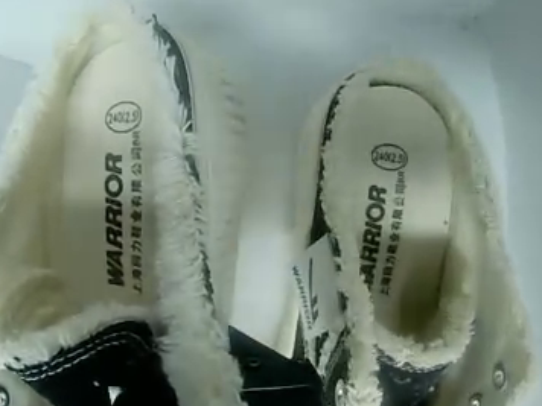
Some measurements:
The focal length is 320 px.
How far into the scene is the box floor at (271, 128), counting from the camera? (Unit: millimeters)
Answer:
163 millimeters
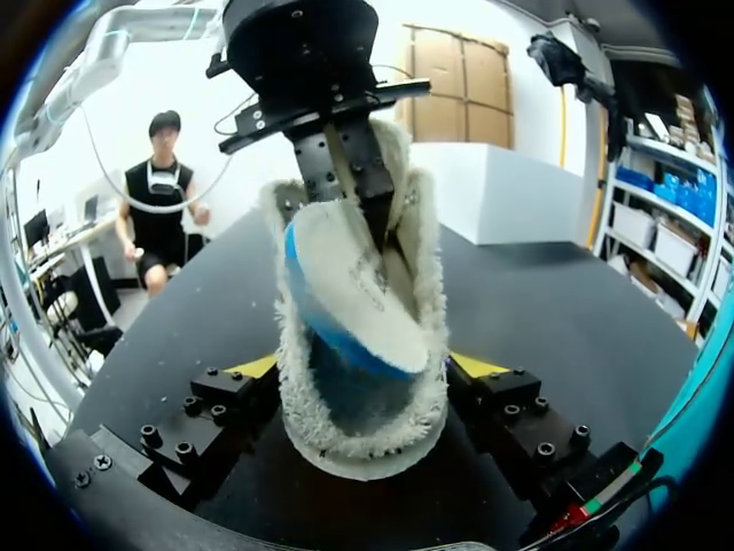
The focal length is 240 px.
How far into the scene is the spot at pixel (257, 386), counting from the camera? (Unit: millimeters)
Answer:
75 millimeters
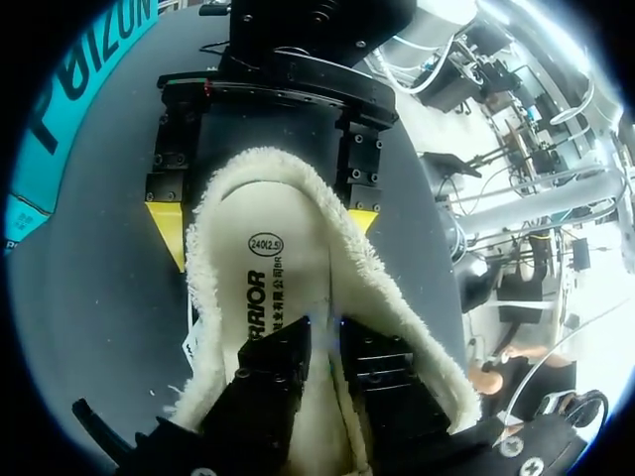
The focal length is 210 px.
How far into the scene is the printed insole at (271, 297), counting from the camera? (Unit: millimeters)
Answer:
102 millimeters
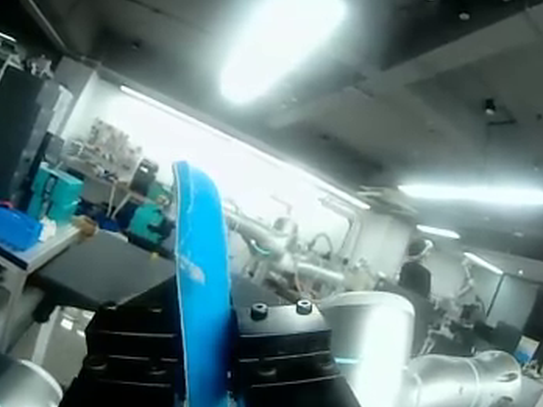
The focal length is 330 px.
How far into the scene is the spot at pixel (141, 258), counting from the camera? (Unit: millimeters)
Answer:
2058 millimeters
